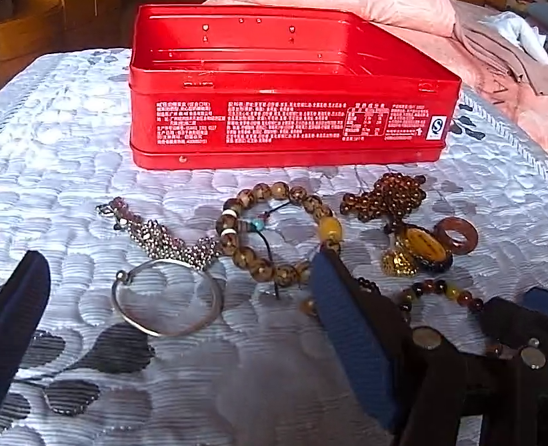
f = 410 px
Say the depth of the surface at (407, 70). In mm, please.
352 millimeters.
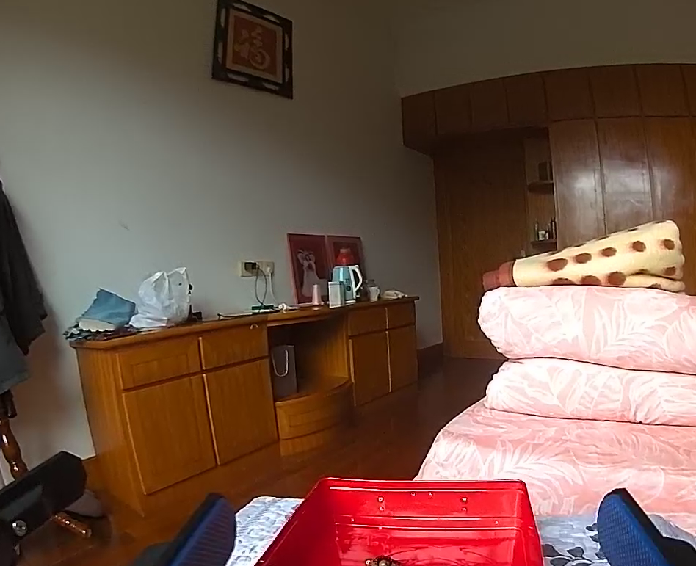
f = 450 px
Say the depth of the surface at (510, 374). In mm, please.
1060 millimeters.
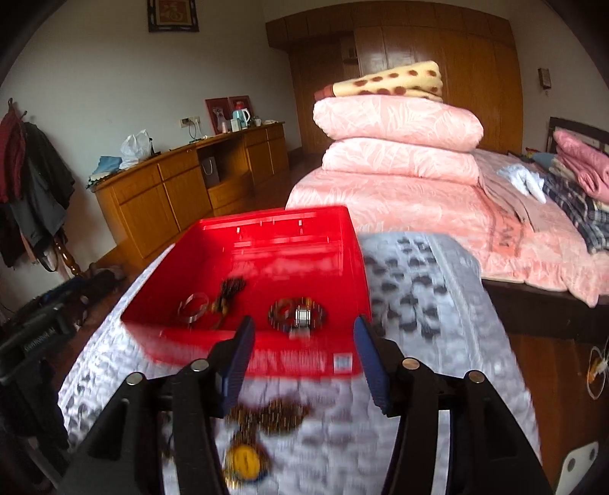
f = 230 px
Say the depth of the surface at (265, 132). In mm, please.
2317 millimeters.
